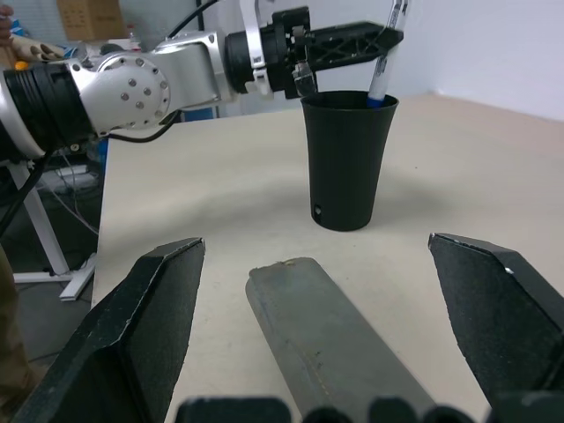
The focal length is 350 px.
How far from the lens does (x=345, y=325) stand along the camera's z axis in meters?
0.18

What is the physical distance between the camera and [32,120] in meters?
0.23

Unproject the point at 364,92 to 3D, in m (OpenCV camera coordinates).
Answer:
(0.072, -0.099, 0.289)

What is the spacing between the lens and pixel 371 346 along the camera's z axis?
6.58 inches

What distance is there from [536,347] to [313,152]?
0.773ft

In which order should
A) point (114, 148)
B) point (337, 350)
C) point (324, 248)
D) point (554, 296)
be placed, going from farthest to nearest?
1. point (114, 148)
2. point (324, 248)
3. point (337, 350)
4. point (554, 296)

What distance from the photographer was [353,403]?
143 mm

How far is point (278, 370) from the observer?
187 millimetres

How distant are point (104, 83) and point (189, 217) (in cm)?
13.6

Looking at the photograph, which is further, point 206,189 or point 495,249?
point 206,189

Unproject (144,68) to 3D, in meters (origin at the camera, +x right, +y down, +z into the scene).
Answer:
(-0.094, -0.102, 0.244)

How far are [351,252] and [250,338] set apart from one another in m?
0.11

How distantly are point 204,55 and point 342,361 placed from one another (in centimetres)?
22.8

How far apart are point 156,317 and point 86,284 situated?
4.419 feet

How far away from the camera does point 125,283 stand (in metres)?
0.07

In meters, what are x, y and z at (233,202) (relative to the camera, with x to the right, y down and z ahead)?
(-0.045, -0.010, 0.355)

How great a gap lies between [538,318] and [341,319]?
0.13 metres

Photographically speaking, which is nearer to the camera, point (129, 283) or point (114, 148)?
point (129, 283)

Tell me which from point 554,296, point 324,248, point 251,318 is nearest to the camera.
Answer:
point 554,296

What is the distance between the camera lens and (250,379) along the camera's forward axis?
182 mm

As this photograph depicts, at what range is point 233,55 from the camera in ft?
0.85

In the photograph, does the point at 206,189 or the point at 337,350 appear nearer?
the point at 337,350

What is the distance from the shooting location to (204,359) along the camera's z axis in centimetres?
19.3
